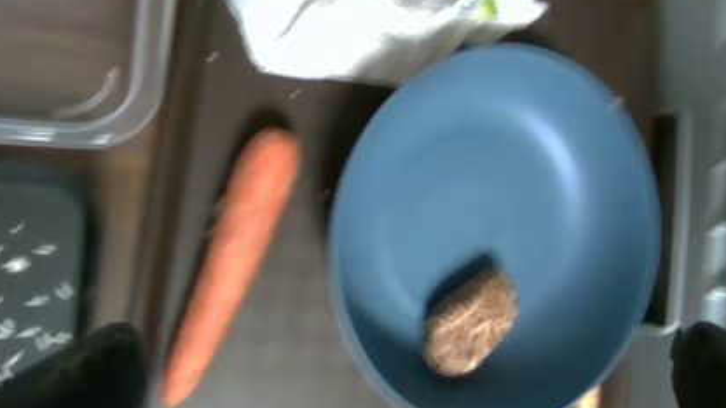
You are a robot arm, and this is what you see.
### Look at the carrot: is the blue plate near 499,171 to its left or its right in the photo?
right

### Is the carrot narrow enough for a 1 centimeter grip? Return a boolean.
false

